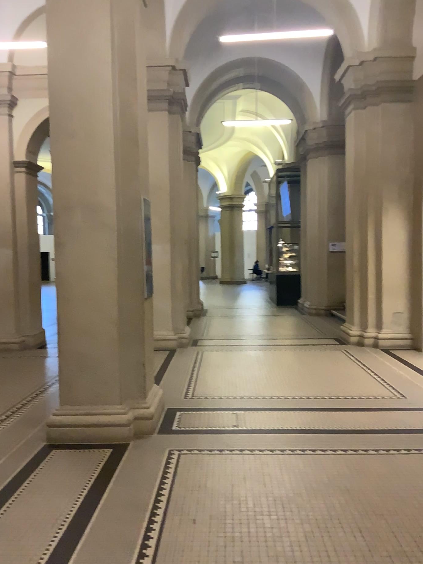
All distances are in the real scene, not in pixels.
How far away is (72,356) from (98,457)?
87 centimetres

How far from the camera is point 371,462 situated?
3.62 m

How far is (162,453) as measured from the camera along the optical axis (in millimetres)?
3816

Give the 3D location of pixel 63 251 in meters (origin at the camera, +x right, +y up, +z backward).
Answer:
(-1.25, 0.26, -4.12)

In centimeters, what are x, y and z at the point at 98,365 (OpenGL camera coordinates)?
(-97, -72, -420)

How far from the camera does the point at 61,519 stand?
9.30ft

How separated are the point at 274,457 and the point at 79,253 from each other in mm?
2270

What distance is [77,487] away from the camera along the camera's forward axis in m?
3.23

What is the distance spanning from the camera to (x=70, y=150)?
13.3ft

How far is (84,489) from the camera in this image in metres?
3.20

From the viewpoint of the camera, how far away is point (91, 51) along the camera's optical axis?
4.06 m

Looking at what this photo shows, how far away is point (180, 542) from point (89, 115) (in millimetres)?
3259

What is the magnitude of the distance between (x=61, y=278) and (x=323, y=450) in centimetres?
256

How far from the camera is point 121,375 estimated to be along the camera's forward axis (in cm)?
422

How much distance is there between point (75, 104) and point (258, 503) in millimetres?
3345

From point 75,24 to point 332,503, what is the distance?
409 centimetres

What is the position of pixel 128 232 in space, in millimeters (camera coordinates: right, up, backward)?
(-729, 430, -4263)

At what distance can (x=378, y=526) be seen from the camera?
2762 mm
